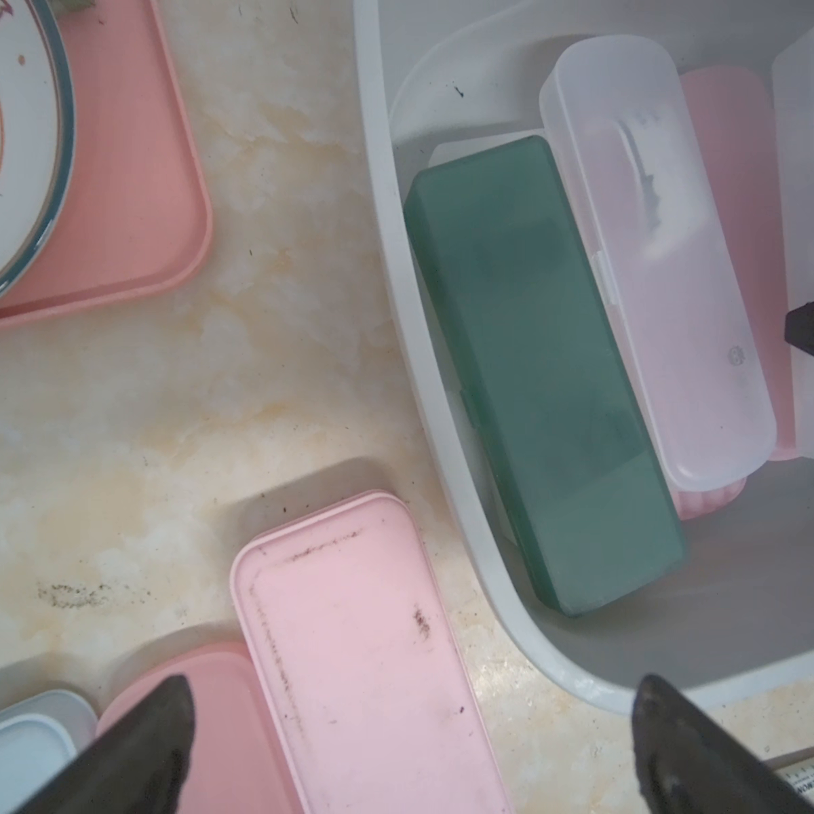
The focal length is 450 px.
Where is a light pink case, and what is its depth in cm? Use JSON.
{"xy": [332, 583], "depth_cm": 20.8}
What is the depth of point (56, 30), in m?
0.199
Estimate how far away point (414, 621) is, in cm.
21.3
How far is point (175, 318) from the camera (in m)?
0.230
